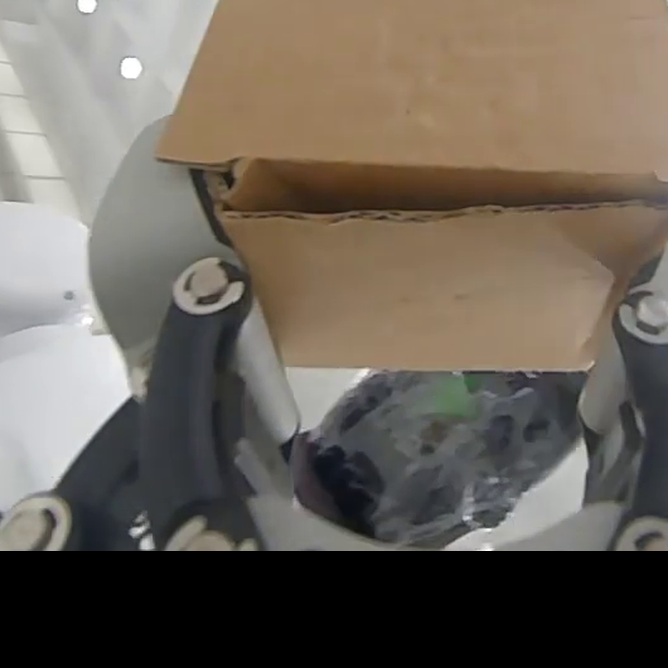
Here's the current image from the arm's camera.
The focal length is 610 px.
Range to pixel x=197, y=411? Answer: Roughly 8.1 cm.
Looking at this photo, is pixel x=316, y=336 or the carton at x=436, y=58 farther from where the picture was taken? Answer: Pixel x=316, y=336.
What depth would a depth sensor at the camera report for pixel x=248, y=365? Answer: Roughly 9.1 cm.
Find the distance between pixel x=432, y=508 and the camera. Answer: Roughly 42.6 cm.
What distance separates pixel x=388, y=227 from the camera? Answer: Roughly 8.6 cm.
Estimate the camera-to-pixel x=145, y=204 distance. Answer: Roughly 9.2 cm.
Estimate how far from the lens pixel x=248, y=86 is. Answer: Roughly 9.3 cm.
